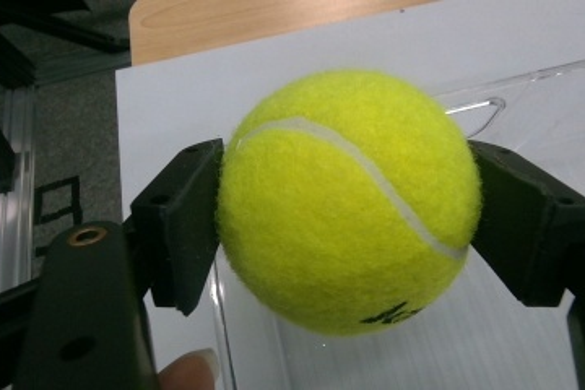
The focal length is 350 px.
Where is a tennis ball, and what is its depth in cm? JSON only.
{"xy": [350, 197], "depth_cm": 7.6}
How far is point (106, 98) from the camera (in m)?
1.025
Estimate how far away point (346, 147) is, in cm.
7.6
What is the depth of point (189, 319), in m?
0.175
